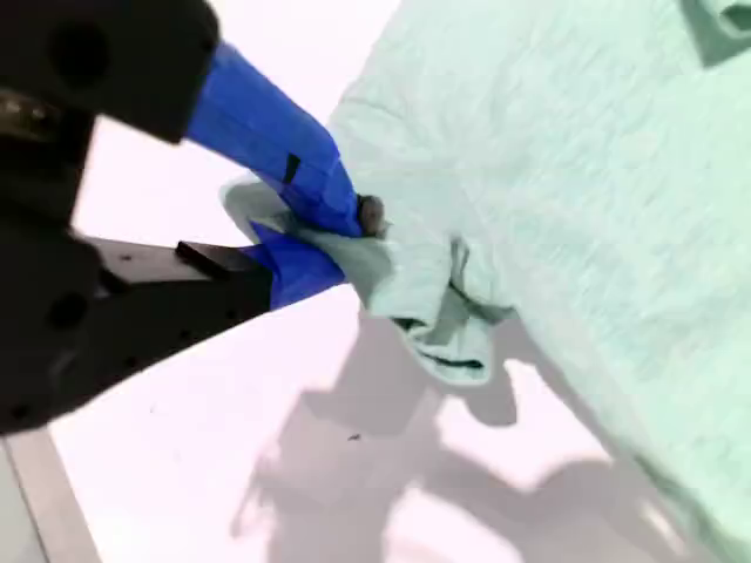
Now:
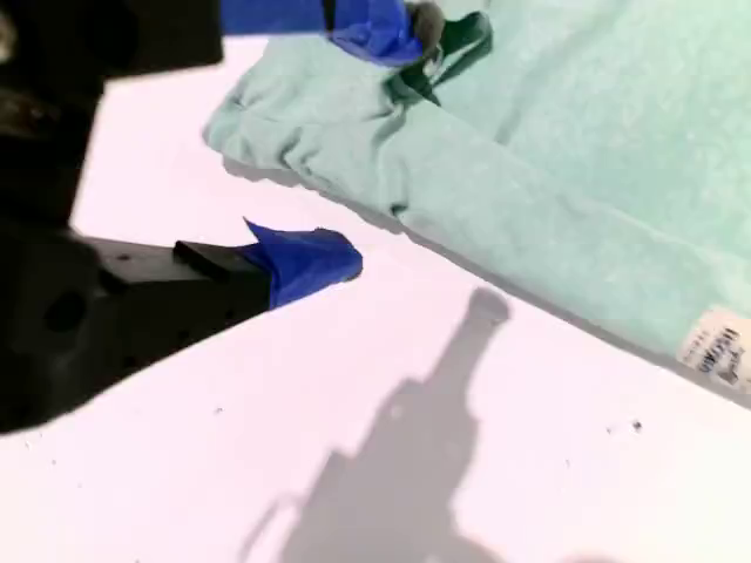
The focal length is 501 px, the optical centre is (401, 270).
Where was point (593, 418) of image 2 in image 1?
out of view
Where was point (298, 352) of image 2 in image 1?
[500, 430]
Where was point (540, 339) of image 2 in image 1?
out of view
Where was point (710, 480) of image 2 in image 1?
out of view
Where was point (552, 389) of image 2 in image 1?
out of view
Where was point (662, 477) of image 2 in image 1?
out of view
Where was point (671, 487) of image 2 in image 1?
out of view
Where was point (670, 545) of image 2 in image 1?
out of view
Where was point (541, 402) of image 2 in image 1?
out of view
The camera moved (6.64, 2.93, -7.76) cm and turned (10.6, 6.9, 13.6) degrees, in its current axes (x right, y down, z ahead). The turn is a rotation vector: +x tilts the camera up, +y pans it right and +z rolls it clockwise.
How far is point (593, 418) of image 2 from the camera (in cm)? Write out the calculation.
Same point in image 1: out of view, so can't triangulate
Depth by eye ≈ 14.9 cm
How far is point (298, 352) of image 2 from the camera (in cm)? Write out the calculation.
Same point in image 1: (500, 430)
Lens distortion: too large to triangulate
Depth by eye ≈ 20.7 cm
